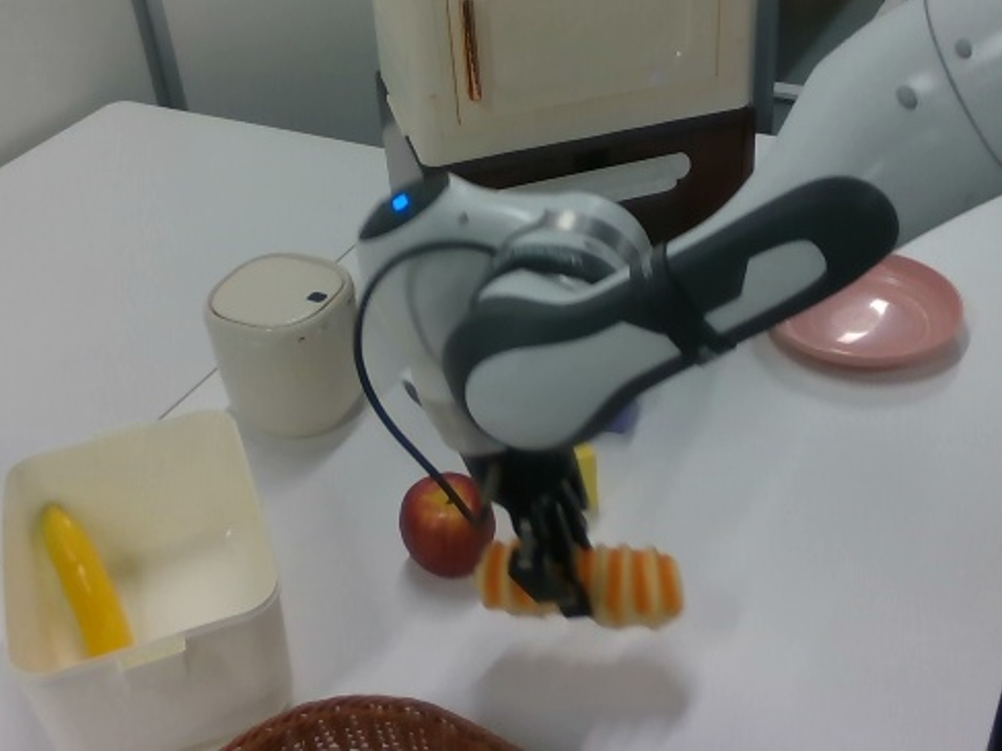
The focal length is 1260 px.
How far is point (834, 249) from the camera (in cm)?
60.6
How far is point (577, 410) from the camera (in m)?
0.669
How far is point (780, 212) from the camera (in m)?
0.603
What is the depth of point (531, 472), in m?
0.839
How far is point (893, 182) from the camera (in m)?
0.602
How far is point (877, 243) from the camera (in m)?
0.604
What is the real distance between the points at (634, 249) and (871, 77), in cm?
19.0
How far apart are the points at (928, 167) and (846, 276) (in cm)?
6.5
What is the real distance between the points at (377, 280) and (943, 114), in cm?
34.3
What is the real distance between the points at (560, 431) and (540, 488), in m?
0.180
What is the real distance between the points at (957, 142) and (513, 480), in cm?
38.0
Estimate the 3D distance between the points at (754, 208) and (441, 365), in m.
0.255
